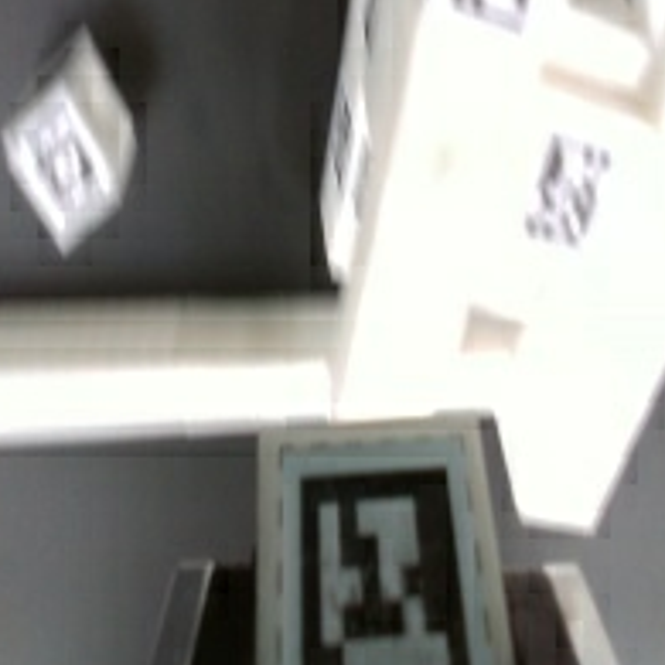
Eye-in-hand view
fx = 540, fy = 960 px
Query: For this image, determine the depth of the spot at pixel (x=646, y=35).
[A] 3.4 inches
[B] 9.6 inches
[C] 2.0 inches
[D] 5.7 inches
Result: [D]
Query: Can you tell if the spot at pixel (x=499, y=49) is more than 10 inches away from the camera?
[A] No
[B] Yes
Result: [A]
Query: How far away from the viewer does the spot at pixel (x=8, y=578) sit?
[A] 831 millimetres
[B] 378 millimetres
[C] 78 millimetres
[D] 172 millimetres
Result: [B]
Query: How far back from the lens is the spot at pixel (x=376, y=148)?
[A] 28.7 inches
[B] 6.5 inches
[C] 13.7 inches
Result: [B]
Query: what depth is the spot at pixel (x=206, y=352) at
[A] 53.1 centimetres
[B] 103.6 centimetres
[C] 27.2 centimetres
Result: [C]
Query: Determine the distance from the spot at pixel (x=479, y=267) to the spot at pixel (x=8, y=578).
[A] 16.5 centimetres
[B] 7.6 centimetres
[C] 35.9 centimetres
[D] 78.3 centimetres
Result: [C]
